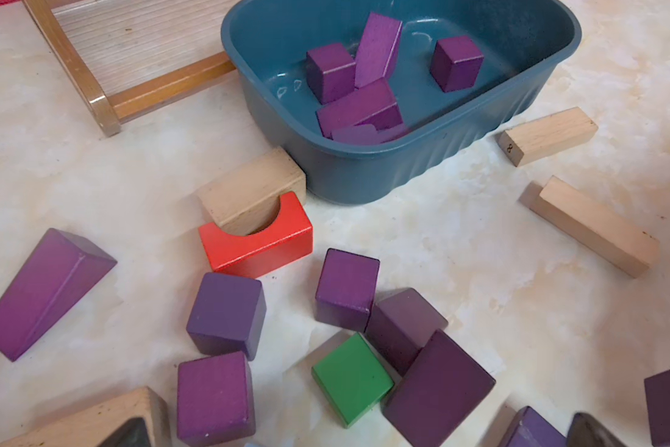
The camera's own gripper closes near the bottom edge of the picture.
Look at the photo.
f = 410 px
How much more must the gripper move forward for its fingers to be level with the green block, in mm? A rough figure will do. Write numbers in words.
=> eighty-one millimetres
